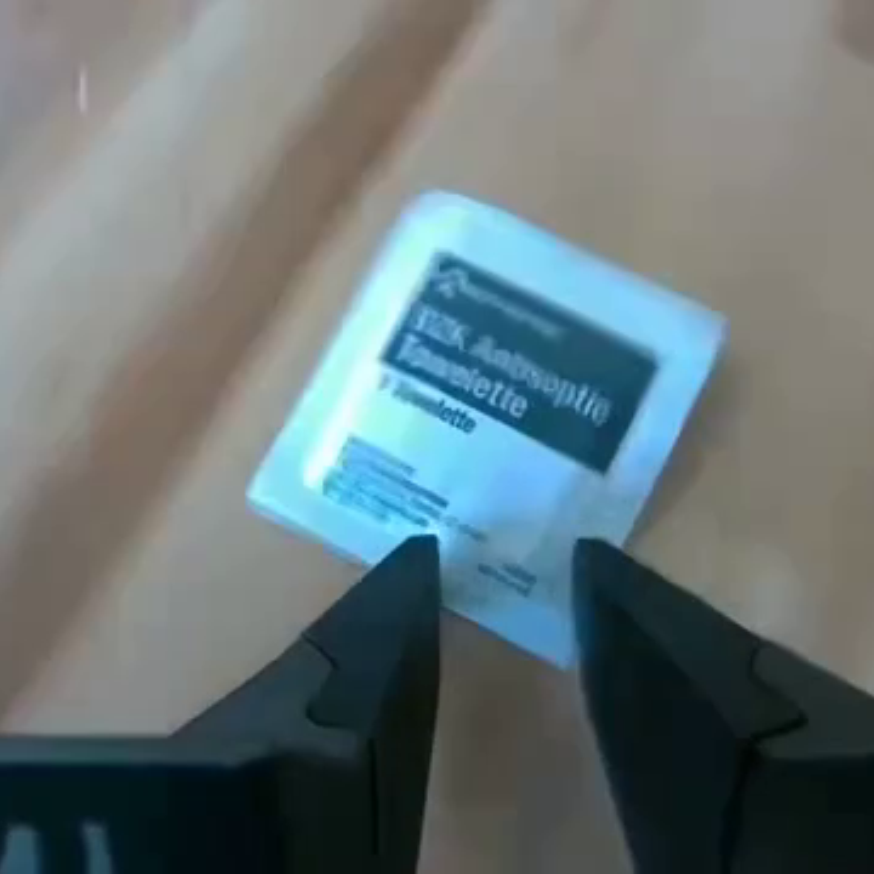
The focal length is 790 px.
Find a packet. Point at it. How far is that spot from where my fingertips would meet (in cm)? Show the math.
Where the fingertips would meet: pixel (518, 581), depth ≈ 11.0 cm
Packet: pixel (489, 426), depth ≈ 11.4 cm
Ahead = object depth - fingertip depth = 11.4 - 11.0 = 0.4 cm
Right of the fingertips ≈ -0.4 cm
Down from the fingertips ≈ -2.2 cm
Total distance = √(ahead² + right² + down²) = √(0.4² + (-0.4)² + (-2.2)²) = 2.3 cm
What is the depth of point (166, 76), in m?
0.132
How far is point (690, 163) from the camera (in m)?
0.132
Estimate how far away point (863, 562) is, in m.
0.115
